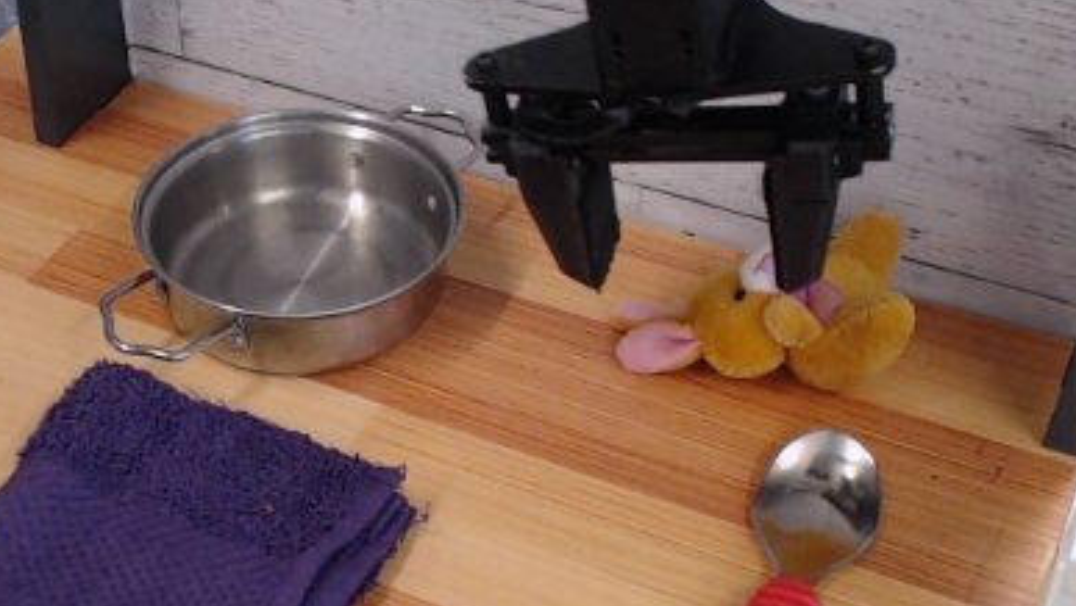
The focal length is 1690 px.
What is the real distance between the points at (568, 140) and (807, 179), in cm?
6.0
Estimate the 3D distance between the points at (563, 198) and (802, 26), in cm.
7.1
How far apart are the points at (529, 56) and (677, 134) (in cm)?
4.1
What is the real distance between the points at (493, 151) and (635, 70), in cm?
5.3
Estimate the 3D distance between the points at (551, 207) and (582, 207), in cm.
0.8
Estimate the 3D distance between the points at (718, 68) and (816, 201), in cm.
4.2
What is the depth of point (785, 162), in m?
0.40
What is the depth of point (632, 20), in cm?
38.5
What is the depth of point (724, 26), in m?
0.39
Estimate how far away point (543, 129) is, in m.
0.42
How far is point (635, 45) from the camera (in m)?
0.39
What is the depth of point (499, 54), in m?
0.42
